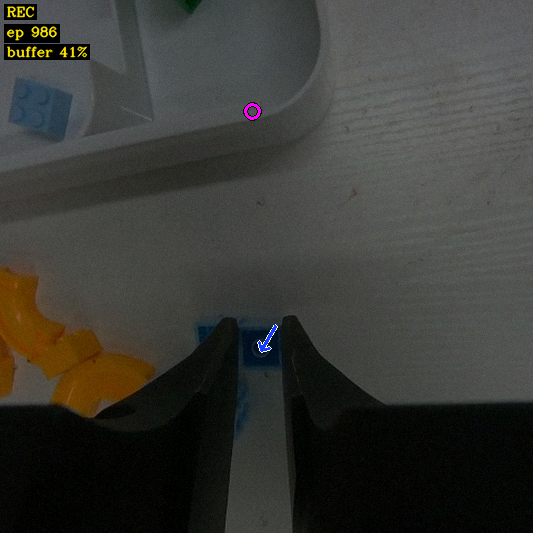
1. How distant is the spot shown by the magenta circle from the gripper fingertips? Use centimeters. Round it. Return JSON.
{"estimate_cm": 7}
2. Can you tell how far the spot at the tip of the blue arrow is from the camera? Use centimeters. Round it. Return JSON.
{"estimate_cm": 16}
